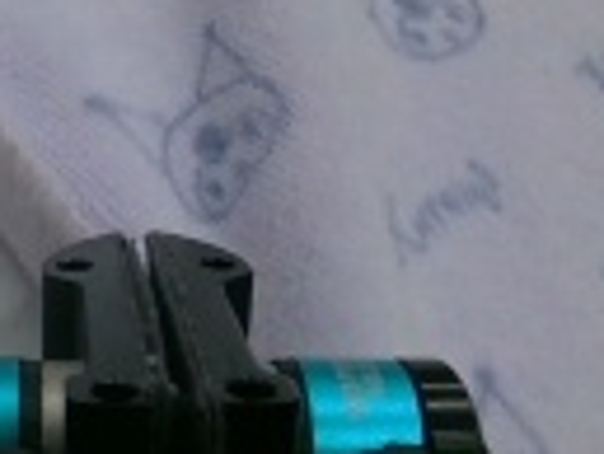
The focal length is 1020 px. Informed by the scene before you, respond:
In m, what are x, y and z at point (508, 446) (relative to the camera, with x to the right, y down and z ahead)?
(0.020, 0.023, 0.113)

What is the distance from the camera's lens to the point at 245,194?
0.404 ft

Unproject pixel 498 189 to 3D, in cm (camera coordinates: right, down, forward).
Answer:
(2.5, -0.5, 14.7)

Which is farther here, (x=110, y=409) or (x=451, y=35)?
(x=451, y=35)

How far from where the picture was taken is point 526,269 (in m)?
0.137

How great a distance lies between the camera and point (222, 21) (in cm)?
14.7

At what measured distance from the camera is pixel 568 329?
131 millimetres

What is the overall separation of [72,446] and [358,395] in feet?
0.078

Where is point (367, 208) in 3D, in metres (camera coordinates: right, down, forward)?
(0.007, -0.002, 0.131)

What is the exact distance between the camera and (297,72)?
5.68 inches

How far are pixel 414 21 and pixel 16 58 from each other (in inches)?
2.83

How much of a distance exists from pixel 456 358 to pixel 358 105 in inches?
1.64

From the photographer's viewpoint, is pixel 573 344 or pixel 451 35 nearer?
pixel 573 344

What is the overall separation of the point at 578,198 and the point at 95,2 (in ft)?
0.233

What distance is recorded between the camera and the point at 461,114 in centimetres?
15.7

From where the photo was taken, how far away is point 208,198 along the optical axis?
0.121m

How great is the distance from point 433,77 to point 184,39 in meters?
0.040

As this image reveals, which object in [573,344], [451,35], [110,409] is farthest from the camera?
[451,35]

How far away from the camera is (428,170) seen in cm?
14.4

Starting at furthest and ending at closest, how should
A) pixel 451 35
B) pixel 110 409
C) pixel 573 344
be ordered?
pixel 451 35 > pixel 573 344 > pixel 110 409

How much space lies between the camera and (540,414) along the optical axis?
0.390 ft

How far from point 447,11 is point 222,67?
0.051 meters
